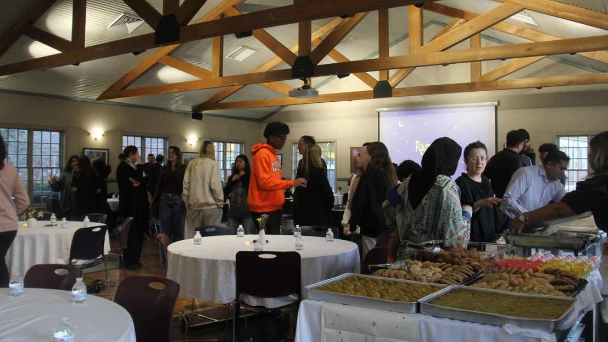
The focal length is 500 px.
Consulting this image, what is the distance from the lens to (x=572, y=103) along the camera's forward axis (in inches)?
426

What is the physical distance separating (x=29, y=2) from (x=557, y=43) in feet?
25.9

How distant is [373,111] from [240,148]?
4.11 metres

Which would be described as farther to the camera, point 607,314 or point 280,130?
point 280,130

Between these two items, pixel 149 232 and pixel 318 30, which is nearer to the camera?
pixel 149 232

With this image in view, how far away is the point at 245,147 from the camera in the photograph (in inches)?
584

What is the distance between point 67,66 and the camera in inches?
376

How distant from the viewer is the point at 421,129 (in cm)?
1210

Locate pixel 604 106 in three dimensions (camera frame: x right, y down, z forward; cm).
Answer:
(632, -135, 1049)

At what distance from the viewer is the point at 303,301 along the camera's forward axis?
213cm

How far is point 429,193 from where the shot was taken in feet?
9.31

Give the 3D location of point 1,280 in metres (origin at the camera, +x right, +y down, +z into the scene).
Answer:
(-2.18, 0.79, 3.62)

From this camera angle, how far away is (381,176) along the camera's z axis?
4.33 meters

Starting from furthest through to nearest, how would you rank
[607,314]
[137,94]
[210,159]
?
[137,94] > [210,159] > [607,314]

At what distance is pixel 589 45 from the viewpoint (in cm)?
655

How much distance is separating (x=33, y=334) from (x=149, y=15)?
5.52m

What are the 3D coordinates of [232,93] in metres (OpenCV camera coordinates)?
(-1.78, -1.92, 12.46)

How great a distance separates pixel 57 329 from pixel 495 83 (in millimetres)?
9862

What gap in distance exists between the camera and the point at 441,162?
278cm

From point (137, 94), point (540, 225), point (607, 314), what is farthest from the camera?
point (137, 94)

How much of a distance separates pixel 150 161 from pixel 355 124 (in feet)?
18.4

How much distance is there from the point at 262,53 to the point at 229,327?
774cm

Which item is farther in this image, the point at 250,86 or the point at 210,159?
the point at 250,86
